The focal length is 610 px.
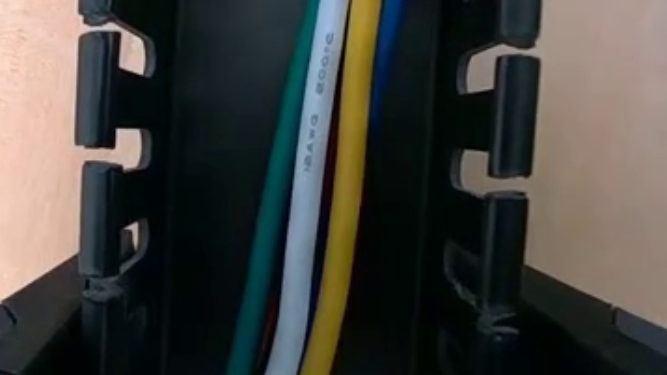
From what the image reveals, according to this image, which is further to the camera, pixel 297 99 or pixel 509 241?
pixel 297 99

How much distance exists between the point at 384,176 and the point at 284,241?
0.79 inches

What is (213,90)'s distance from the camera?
10.2 centimetres

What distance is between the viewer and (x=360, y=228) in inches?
4.14

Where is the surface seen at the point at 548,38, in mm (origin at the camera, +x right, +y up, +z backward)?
(34, 24, -103)

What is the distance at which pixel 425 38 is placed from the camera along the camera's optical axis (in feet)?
0.334

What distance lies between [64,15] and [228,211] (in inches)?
1.89

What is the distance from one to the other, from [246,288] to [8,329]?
45mm

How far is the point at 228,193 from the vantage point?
0.341 feet

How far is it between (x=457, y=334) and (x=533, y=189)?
0.090 feet

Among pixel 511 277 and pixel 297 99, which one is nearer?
pixel 511 277

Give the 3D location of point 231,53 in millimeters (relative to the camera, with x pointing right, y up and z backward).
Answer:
(-17, 23, -101)

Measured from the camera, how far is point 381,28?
97mm

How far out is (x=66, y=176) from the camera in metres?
0.108

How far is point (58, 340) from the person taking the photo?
64 millimetres

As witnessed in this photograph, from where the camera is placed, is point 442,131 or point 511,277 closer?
point 511,277

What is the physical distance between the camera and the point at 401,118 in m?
0.103

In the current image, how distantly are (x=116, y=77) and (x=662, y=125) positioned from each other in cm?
8.5

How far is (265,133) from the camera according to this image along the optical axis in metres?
0.103

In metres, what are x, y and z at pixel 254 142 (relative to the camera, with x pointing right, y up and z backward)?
(-0.014, 0.008, -0.103)

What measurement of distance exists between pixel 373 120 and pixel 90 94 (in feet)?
0.158
